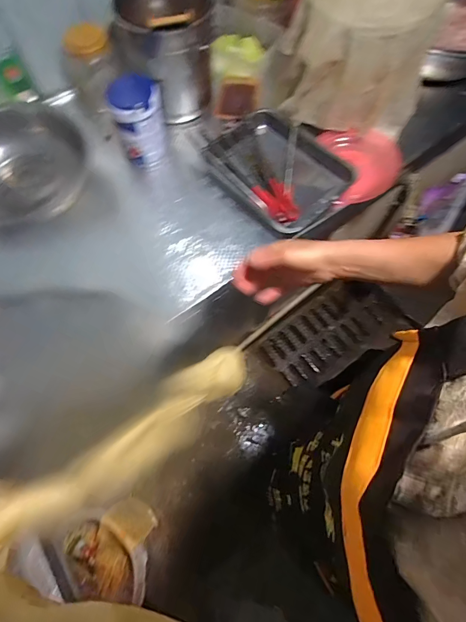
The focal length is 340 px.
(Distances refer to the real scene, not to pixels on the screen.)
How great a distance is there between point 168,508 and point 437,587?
116.3 cm

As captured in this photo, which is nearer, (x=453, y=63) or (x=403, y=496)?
(x=403, y=496)

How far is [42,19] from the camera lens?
0.812 m

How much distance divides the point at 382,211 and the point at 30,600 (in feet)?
3.832

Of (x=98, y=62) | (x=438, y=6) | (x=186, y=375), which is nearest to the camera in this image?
(x=186, y=375)

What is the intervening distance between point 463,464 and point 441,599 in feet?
0.233

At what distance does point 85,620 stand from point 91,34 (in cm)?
105.1

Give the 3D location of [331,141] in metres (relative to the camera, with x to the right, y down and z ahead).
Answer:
(0.252, -0.444, 0.882)

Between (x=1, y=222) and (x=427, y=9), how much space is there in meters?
1.016

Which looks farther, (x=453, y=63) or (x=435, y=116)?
(x=435, y=116)

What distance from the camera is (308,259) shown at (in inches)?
18.10

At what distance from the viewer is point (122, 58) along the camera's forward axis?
796 millimetres

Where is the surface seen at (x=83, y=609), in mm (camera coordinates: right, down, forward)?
(-121, 235, 284)

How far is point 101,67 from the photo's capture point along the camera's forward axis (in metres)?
0.836

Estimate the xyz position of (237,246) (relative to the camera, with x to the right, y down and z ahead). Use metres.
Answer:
(0.008, -0.161, 0.818)

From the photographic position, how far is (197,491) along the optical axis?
124.6cm

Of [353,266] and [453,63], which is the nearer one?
[353,266]

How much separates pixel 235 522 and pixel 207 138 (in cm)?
126.7

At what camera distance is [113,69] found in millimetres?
836

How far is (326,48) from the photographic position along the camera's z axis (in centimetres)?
71.6

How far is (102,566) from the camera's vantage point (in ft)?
3.217

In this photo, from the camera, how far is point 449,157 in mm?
1084

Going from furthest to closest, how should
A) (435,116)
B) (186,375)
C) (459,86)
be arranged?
(435,116), (459,86), (186,375)
